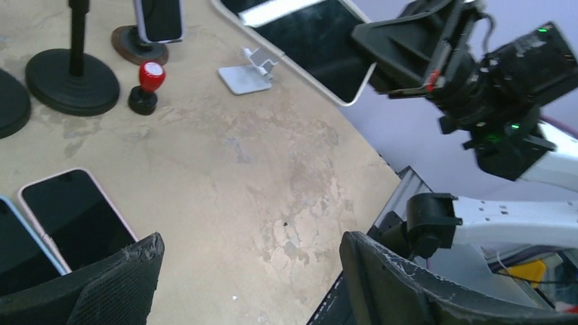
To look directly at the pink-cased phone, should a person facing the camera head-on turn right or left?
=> right
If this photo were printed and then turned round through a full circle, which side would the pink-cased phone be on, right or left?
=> left
